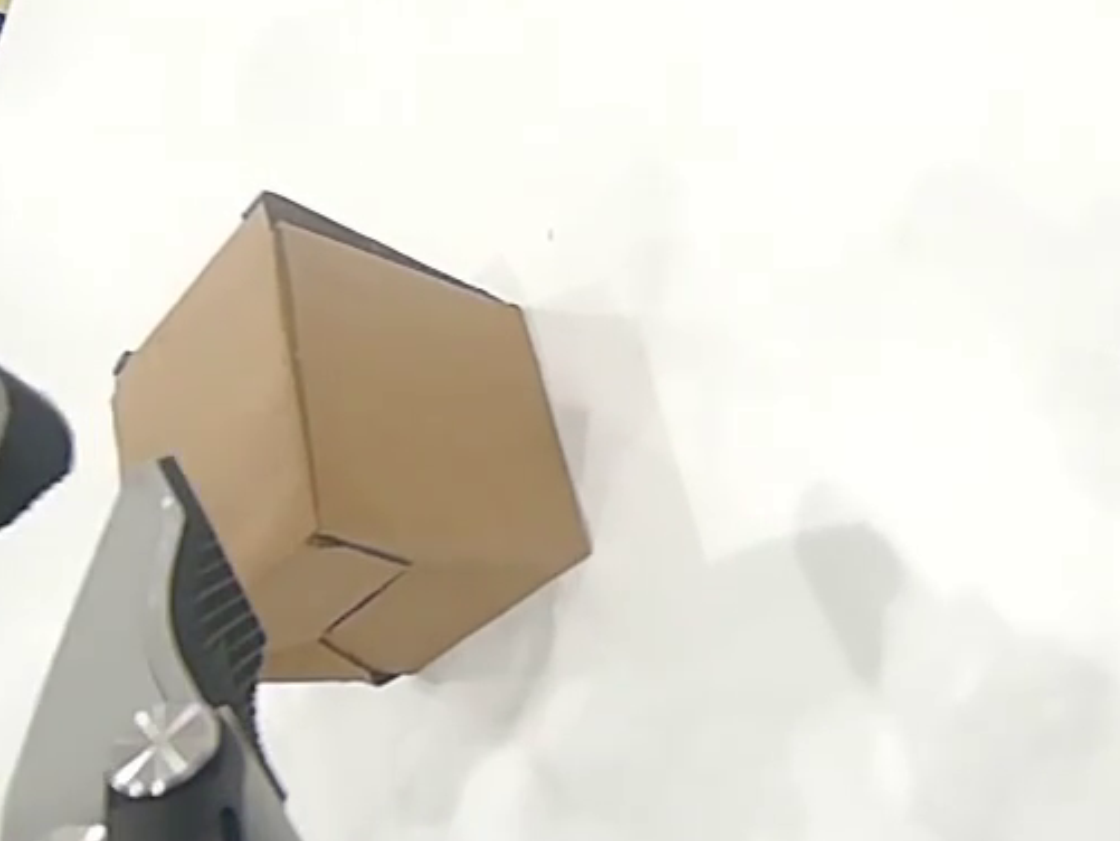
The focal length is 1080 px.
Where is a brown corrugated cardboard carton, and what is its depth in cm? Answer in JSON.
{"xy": [354, 410], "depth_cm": 24.1}
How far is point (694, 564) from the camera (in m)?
0.255
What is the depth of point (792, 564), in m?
0.239
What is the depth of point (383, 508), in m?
0.233
